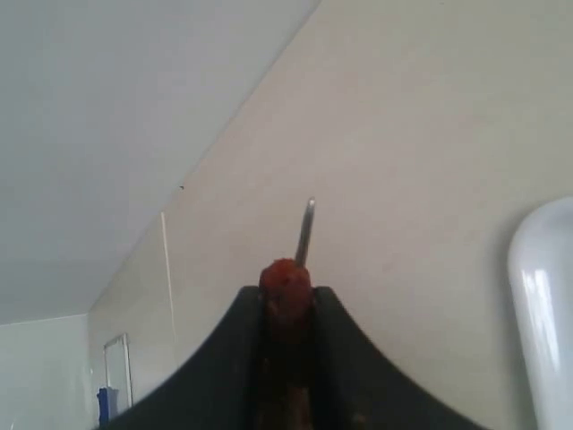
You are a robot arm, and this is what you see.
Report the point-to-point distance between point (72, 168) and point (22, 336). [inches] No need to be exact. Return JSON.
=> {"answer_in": 40}
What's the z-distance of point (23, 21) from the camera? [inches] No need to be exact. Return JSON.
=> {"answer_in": 13}
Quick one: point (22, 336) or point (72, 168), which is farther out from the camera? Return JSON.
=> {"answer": "point (22, 336)"}
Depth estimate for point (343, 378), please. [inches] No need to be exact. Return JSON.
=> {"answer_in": 3}
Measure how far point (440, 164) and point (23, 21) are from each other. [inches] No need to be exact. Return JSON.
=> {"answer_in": 12}
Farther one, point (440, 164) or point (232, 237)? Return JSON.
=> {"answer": "point (232, 237)"}
